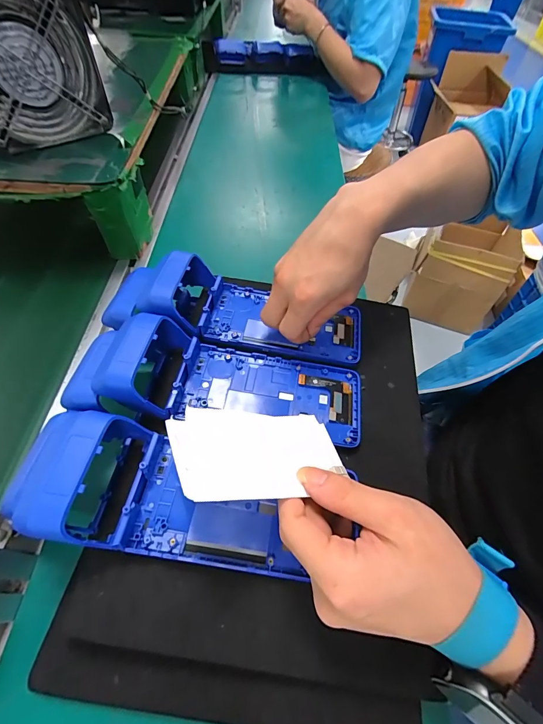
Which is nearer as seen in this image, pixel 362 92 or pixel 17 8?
pixel 17 8

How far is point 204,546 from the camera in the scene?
24.4cm

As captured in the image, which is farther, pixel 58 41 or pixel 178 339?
pixel 58 41

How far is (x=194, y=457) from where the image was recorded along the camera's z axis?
7.83 inches

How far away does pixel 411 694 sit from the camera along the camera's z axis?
214mm

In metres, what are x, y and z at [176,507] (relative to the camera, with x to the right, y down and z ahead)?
(-0.069, 0.106, 0.254)

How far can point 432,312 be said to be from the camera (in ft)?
4.50

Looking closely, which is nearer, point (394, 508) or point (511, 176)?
point (394, 508)

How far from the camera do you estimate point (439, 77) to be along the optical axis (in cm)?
194.3

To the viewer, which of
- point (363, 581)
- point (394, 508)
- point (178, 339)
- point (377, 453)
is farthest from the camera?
point (178, 339)

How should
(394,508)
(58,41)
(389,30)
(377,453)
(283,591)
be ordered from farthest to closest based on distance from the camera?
(389,30) → (58,41) → (377,453) → (283,591) → (394,508)

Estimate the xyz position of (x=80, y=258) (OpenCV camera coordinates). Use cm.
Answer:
(-30.6, -16.8, 55.6)

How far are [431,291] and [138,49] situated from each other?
116.5 cm

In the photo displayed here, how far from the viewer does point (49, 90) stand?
0.40 meters

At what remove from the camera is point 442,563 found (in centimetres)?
17.3

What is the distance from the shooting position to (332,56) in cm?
89.8

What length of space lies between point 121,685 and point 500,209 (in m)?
0.49

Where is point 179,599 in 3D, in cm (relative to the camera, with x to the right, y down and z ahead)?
(-5.9, 15.4, 22.6)

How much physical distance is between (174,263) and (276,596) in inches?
11.79

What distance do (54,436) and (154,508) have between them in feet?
0.30

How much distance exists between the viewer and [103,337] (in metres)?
0.32

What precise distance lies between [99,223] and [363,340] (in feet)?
1.16

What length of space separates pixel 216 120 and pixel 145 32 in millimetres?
243
